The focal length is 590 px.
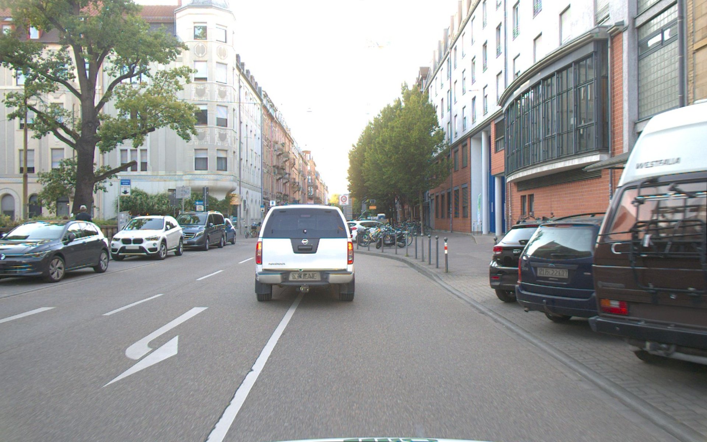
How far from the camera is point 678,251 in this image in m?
5.13

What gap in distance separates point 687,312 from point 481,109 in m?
36.6

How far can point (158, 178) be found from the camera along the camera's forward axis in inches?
2022

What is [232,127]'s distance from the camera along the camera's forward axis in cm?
5205

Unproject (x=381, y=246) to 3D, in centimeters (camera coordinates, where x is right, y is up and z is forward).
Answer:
(115, -146, 3076)

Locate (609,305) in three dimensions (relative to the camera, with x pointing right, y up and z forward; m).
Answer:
(2.46, -0.82, 5.85)

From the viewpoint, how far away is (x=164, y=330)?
822cm

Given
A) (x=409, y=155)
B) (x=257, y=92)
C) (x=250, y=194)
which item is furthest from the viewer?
(x=257, y=92)

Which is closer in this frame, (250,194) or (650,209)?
(650,209)

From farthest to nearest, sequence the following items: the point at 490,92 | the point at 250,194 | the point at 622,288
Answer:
the point at 250,194 > the point at 490,92 > the point at 622,288

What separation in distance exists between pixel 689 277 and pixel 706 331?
446 mm

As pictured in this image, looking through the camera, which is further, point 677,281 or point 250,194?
point 250,194

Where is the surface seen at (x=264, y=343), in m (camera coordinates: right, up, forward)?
(-1.17, -1.48, 7.34)

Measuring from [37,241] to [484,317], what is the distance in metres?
10.9

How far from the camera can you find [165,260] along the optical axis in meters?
22.1

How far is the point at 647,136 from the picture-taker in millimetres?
5920

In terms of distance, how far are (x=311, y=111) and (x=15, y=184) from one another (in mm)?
28721

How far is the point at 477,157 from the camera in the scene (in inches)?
1762

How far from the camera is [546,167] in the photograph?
24.9 meters

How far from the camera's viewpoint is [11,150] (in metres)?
51.1

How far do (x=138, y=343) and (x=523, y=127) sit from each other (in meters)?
23.3

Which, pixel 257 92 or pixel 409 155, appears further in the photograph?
pixel 257 92

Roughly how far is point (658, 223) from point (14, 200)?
56.1 meters
